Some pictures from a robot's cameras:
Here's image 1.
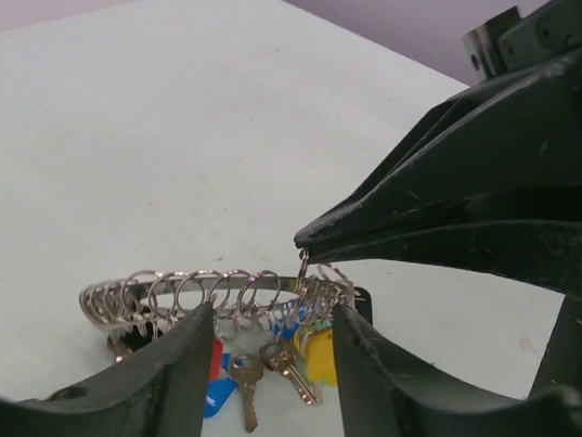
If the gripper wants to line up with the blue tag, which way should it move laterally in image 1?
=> left
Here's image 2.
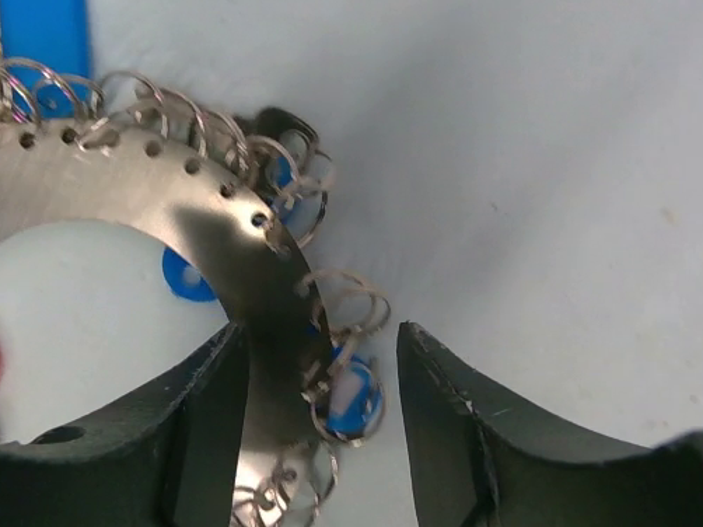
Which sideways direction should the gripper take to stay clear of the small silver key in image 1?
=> right
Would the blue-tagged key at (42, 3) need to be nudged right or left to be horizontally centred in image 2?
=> right
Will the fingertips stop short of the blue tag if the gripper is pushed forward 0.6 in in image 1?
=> yes
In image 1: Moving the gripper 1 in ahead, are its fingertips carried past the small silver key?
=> no
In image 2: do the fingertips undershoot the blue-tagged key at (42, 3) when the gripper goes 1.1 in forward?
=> yes
